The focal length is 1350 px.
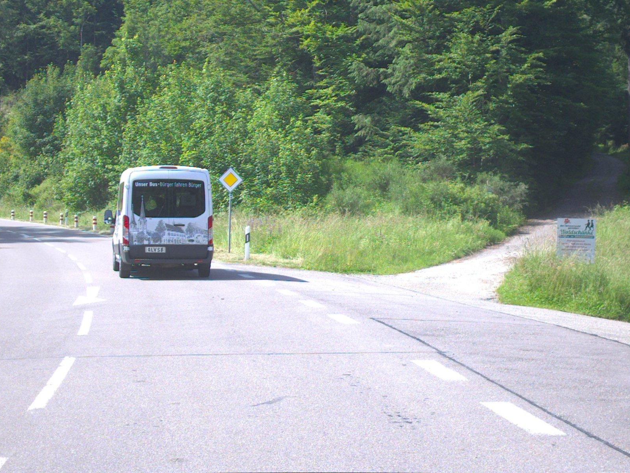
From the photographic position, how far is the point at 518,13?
201 ft

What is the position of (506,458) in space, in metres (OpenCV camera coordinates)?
(1.19, 1.37, 8.39)

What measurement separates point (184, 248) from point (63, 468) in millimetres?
20611

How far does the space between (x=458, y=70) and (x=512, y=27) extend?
328cm

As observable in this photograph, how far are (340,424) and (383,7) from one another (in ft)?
191

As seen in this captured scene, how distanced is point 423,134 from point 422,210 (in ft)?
36.6

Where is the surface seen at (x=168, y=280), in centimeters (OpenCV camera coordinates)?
(-314, 92, 2882)

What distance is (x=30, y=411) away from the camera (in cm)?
1039

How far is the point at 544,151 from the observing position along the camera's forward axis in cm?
6415

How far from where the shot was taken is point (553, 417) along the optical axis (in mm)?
10151

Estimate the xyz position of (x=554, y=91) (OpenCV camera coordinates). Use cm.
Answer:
(1140, -685, 6413)

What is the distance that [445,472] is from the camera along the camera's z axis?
7902mm

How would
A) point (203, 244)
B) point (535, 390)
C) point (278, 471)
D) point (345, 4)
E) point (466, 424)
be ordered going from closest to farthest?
1. point (278, 471)
2. point (466, 424)
3. point (535, 390)
4. point (203, 244)
5. point (345, 4)

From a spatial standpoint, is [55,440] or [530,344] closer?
[55,440]

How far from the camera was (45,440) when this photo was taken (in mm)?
9017

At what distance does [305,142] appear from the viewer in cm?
6268

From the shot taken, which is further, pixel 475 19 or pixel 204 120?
pixel 204 120

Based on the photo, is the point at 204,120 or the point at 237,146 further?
the point at 204,120

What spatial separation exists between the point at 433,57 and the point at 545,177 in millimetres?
8020

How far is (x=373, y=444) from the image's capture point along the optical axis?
892 cm

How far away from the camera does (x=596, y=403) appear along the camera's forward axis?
1084cm

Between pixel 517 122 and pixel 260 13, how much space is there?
1878 cm

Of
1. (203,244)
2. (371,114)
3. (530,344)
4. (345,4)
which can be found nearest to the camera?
(530,344)
